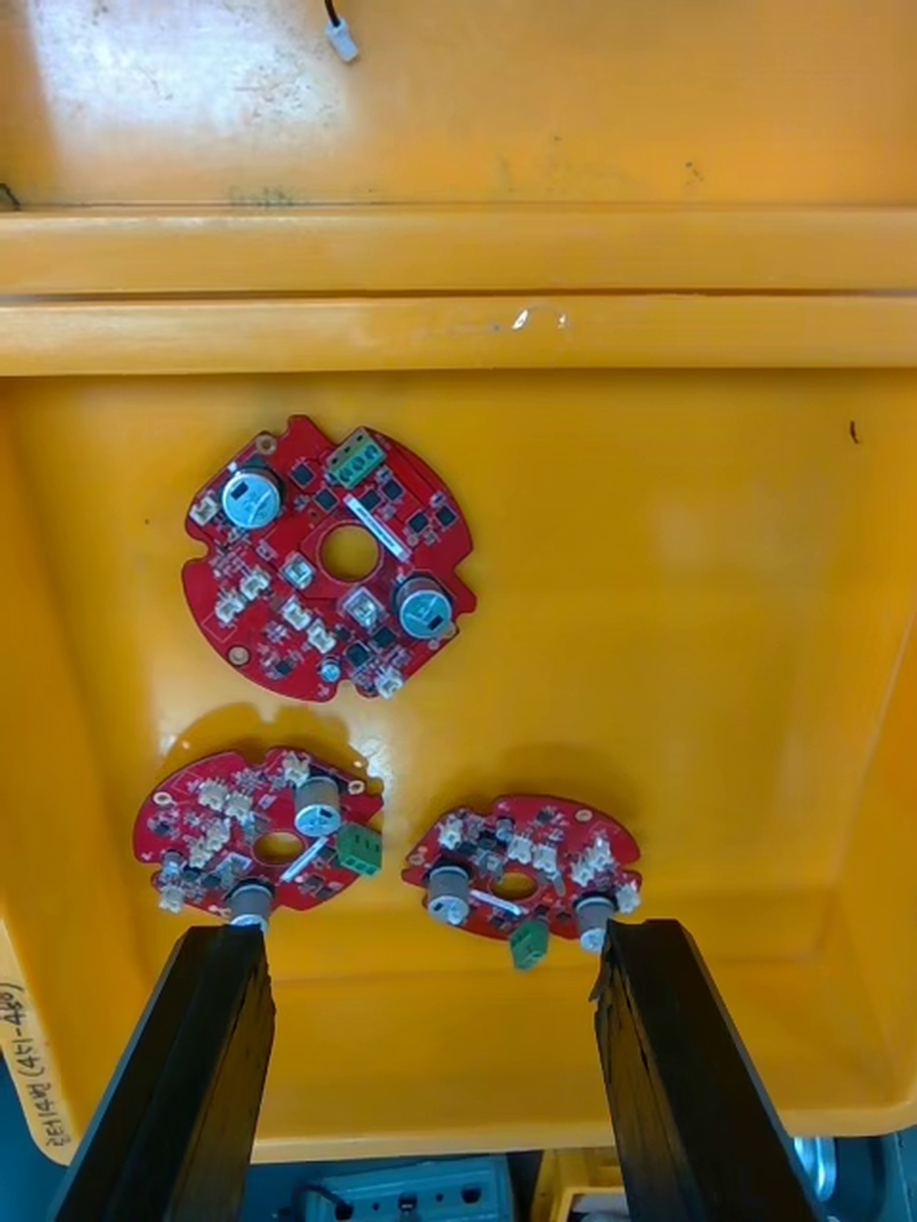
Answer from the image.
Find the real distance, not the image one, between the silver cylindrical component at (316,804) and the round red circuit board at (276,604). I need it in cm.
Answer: About 7.5 cm.
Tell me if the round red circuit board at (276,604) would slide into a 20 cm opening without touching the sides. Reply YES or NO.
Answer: YES.
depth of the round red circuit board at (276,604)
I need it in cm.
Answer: About 24.3 cm.
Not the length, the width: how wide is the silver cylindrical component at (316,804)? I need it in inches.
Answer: About 0.6 in.
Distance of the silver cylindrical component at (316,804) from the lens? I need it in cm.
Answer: About 26.6 cm.
